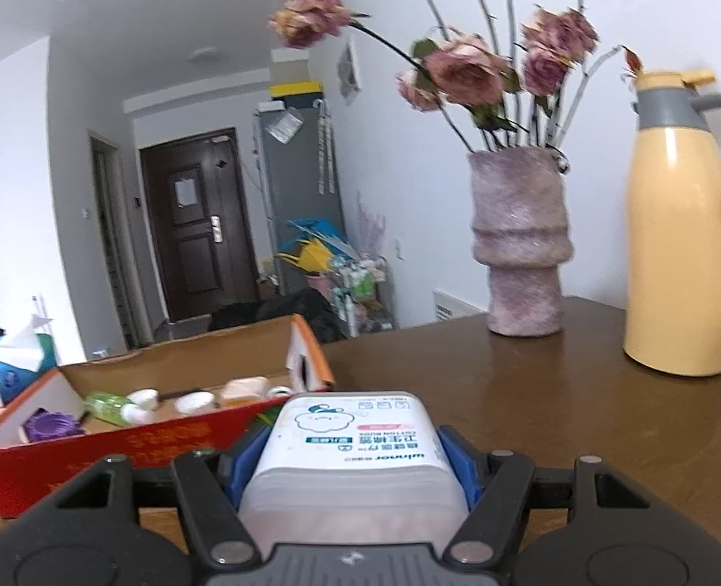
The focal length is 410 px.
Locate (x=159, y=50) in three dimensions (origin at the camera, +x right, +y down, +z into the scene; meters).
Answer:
(-1.797, -2.272, 2.916)

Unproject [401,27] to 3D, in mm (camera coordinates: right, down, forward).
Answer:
(161, -1049, 1350)

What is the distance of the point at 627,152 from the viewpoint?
570mm

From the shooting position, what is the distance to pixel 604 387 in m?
0.34

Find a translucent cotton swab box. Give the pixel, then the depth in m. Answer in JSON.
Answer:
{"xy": [353, 445], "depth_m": 0.103}

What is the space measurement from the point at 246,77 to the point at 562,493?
192.46 inches

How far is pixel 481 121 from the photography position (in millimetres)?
441

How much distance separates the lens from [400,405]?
4.90 inches

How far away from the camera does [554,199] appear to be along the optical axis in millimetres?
461

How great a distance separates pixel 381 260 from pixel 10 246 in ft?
8.34

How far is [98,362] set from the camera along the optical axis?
0.43 metres

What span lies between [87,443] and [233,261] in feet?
15.17

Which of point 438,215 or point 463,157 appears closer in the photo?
point 463,157

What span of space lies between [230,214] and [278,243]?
187.7 cm

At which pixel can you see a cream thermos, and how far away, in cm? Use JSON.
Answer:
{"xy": [681, 226], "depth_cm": 30.2}

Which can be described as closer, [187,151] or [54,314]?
[54,314]

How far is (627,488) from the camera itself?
0.07 metres

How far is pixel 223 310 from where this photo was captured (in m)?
1.54
